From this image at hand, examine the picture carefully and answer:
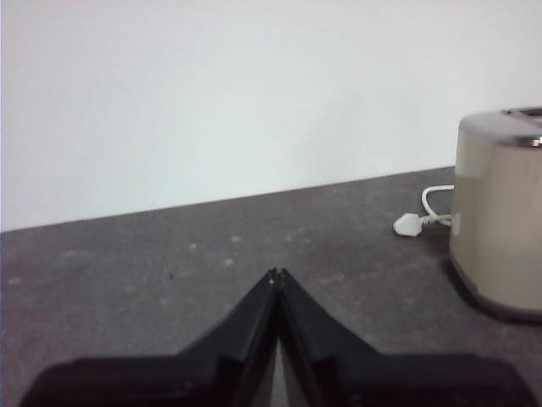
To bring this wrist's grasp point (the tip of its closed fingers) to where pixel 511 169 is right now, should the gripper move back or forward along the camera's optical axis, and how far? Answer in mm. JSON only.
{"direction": "forward", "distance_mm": 189}

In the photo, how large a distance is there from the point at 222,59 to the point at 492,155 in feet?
1.629

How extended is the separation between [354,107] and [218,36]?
0.288 meters

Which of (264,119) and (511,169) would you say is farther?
(264,119)

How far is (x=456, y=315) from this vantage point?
38.1cm

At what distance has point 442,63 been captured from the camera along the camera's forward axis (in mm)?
769

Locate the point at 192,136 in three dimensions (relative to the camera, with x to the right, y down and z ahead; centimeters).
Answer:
(-15.7, -12.6, 71.2)

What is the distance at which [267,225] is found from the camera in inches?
24.87

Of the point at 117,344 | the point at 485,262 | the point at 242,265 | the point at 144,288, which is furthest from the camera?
the point at 242,265

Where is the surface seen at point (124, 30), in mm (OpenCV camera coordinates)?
(-250, -284, 631)

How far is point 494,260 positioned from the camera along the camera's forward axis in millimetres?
348

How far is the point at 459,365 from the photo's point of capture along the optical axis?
0.181 feet

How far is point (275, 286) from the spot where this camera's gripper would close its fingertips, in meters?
0.010

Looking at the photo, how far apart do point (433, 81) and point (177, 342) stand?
69.1cm

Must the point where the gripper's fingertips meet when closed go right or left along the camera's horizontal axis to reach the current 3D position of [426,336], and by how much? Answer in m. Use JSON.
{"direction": "right", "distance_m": 0.137}

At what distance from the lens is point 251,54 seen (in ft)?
2.248

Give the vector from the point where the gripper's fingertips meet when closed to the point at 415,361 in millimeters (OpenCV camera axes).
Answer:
(19, -7, -67)

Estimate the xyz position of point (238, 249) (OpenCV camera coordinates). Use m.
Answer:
(-0.056, 0.066, 0.556)

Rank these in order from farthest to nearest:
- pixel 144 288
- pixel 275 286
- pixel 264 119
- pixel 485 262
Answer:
pixel 264 119 > pixel 144 288 > pixel 485 262 > pixel 275 286

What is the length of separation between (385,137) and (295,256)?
1.310ft

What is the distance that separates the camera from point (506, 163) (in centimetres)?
31.5

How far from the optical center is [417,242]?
0.535 m

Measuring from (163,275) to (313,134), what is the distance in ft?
1.353

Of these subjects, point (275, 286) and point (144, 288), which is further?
point (144, 288)

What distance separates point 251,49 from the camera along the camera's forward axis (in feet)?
2.239

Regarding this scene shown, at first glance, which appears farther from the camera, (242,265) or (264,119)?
(264,119)

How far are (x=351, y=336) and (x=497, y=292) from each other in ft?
1.078
